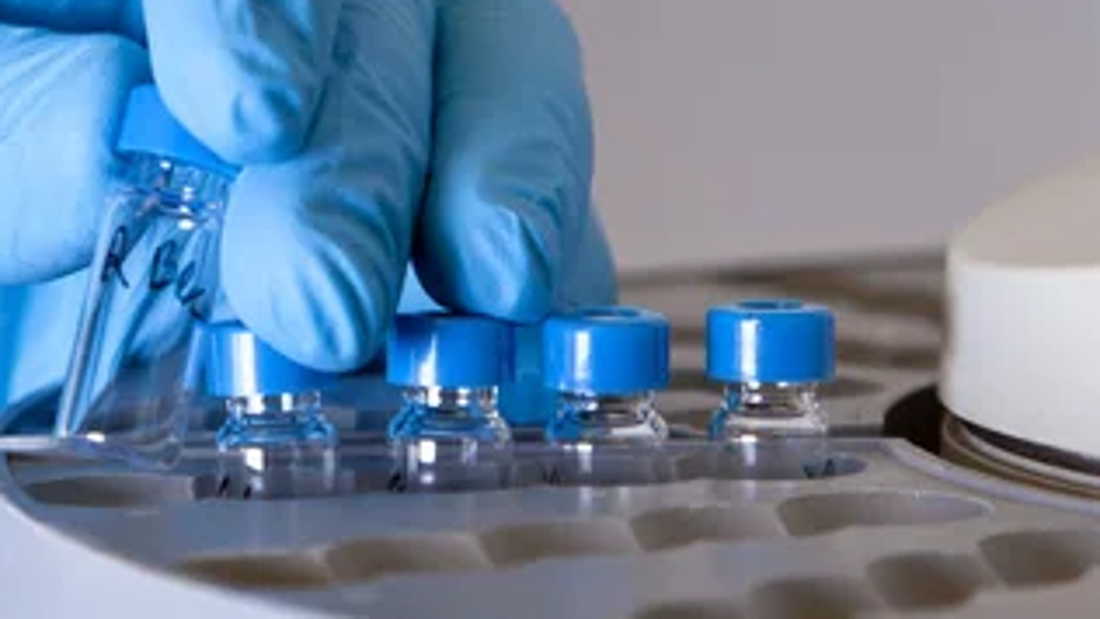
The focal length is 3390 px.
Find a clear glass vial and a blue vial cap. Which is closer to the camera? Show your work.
Clear glass vial: at (147, 290), depth ≈ 30.4 cm
Blue vial cap: at (607, 352), depth ≈ 27.1 cm
Comparison: 27.1 < 30.4
Closer to the camera: blue vial cap
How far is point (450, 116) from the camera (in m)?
0.32
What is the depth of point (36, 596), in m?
0.25
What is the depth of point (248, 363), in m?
0.28
